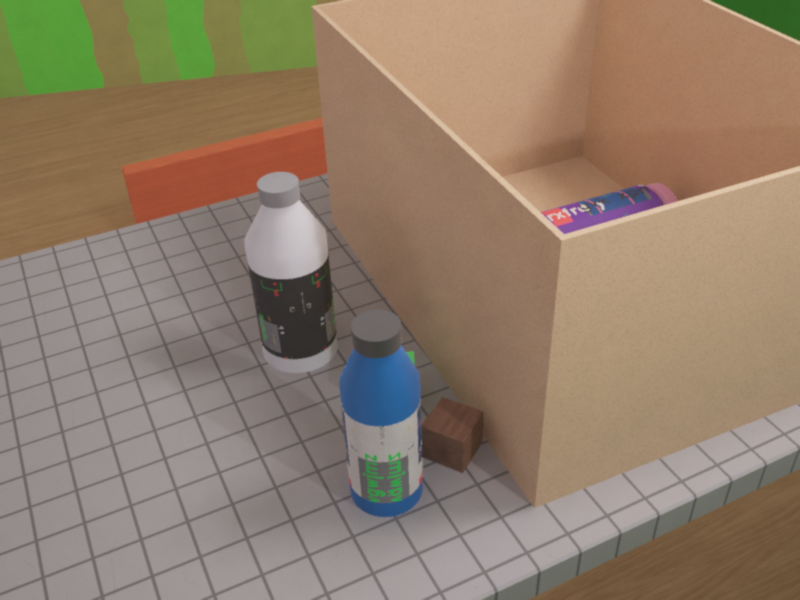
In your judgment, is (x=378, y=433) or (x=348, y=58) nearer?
(x=378, y=433)

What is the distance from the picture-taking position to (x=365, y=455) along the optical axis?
54.8cm

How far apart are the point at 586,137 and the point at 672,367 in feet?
1.46

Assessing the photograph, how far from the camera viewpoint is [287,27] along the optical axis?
3.12 meters

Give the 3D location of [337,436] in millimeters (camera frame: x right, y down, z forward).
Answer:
(-47, 102, 643)

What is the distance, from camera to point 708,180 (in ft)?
2.55

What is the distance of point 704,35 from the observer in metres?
0.73

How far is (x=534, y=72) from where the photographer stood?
2.854 ft

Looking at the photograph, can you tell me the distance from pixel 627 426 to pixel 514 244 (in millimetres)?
162

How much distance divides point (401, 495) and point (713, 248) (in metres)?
0.25

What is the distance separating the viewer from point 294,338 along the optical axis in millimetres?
676

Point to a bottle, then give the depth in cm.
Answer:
(290, 278), 64.1 cm

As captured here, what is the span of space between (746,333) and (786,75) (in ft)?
0.74

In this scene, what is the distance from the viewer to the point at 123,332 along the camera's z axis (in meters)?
0.75

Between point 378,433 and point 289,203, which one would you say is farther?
point 289,203

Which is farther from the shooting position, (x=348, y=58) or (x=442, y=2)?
(x=442, y=2)

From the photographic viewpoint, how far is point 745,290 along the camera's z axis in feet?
1.78

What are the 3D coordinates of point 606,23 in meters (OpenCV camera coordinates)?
(0.205, -0.274, 0.852)
